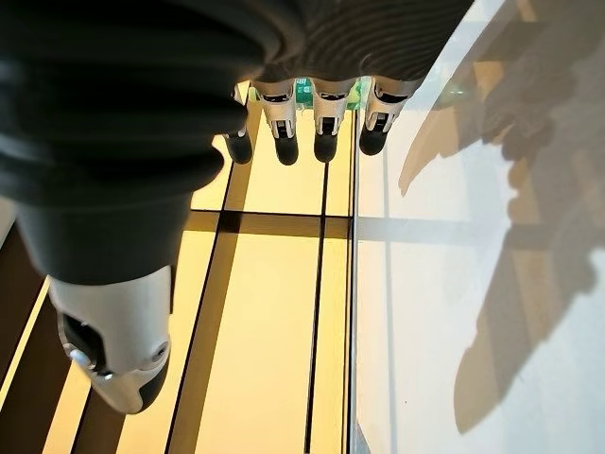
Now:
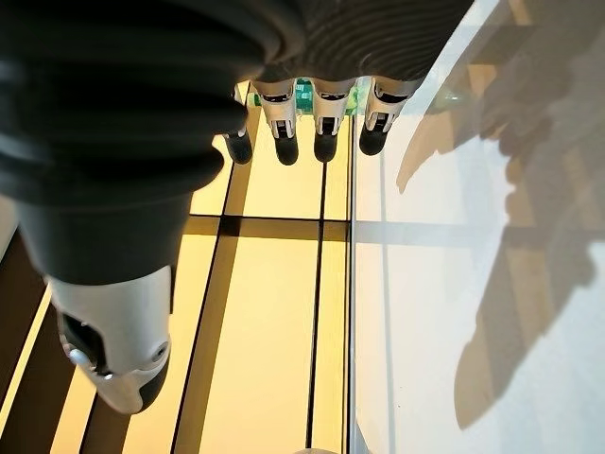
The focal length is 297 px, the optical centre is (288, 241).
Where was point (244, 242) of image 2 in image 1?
[244, 239]
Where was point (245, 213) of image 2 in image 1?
[245, 208]
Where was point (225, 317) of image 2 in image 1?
[223, 314]
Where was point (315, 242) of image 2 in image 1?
[316, 239]
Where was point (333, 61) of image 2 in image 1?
on the gripper
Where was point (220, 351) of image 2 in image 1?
[218, 349]
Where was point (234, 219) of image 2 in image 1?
[234, 215]
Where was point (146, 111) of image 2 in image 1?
on the gripper
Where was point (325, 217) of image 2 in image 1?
[327, 213]
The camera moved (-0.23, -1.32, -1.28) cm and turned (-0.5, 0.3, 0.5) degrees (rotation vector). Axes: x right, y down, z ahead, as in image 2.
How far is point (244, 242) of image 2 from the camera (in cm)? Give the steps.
Same point in image 1: (244, 239)
Lens distortion: small
With the camera's turn undone = (244, 239) rotated by (0.5, -0.3, -0.5) degrees = (242, 237)
Disparity in y = 237 - 242 = -5 px, too small to triangulate
Depth by eye ≈ 70.1 cm
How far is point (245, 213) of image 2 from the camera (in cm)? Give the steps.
Same point in image 1: (245, 208)
Lens distortion: small
With the camera's turn undone = (245, 208) rotated by (0.5, -0.3, -0.5) degrees = (243, 206)
Disparity in y = 206 - 213 = -7 px, too small to triangulate
Depth by eye ≈ 71.5 cm
